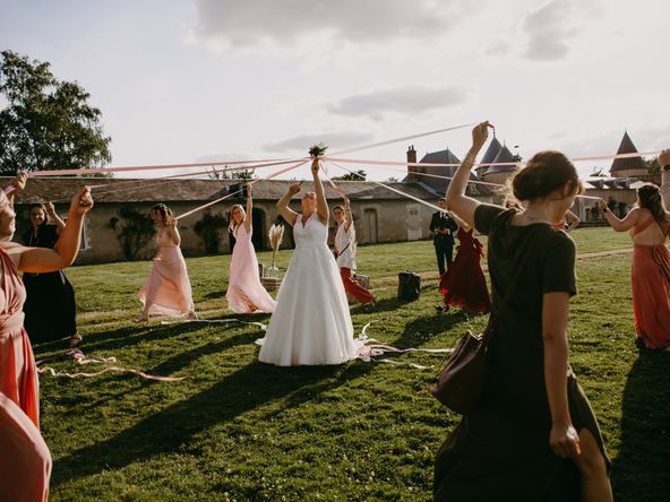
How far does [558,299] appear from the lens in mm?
2267

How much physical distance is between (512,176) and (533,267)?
2.04ft

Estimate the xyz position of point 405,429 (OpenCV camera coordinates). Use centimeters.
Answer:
(65, 163, 481)

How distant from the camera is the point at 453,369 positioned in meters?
2.66

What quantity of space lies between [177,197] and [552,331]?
107ft

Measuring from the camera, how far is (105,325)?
10.3 m

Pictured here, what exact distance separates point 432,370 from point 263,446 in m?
2.64

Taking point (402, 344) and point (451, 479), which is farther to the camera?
point (402, 344)

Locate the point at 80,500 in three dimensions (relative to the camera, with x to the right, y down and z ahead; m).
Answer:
(-1.86, 1.83, 3.84)

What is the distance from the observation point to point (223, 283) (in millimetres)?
16115

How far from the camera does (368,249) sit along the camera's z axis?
30987mm

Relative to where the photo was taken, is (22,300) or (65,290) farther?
(65,290)

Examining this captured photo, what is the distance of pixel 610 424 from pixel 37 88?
41.0 metres

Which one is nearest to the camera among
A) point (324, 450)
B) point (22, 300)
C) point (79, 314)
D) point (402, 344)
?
point (22, 300)

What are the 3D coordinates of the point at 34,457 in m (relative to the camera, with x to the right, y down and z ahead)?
(-1.53, 1.05, 2.68)

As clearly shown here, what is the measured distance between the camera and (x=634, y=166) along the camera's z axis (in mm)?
63488

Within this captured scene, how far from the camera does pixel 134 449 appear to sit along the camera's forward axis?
4680 millimetres

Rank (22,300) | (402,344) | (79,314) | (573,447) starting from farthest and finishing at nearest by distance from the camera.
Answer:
(79,314)
(402,344)
(22,300)
(573,447)

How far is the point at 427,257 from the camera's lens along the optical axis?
2340 centimetres

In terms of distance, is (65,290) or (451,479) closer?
(451,479)

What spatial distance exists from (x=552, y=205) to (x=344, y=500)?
8.25ft

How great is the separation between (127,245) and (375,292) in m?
21.5

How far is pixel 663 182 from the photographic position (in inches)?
176
